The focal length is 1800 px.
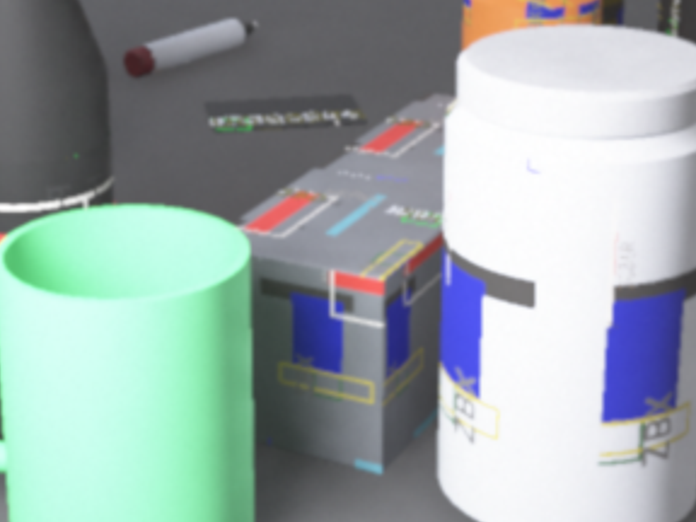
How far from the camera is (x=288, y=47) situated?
1139mm

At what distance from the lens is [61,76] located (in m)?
0.587

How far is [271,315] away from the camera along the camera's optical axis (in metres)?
0.631

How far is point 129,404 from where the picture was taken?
52.7 cm

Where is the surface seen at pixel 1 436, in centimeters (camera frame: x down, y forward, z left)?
(6.2, 63.1, 12.2)

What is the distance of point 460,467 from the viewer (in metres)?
0.598

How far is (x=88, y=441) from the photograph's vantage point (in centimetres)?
53.2

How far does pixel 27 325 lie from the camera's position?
0.526 m

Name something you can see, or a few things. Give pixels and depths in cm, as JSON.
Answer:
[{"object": "marker", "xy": [187, 47], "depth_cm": 109.4}]

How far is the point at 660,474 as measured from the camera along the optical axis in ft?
1.912
